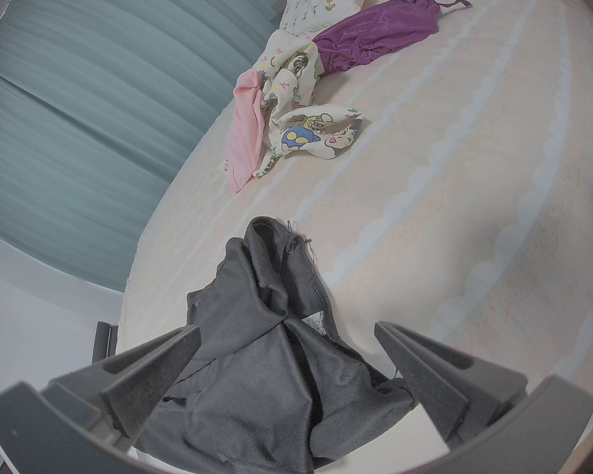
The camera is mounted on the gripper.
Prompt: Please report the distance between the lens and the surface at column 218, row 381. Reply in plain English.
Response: 6 inches.

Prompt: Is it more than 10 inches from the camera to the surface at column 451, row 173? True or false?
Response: false

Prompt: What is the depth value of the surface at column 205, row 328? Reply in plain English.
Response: About 8 inches from the camera.

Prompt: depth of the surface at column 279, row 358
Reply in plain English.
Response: Its depth is about 5 inches.

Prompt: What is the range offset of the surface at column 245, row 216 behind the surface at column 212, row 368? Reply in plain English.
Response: The surface at column 245, row 216 is 4 inches farther back.

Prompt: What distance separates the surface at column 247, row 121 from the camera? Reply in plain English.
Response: The camera is 9 inches from the surface at column 247, row 121.

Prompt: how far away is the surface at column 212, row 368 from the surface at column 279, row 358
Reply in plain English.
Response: That's roughly 4 inches.

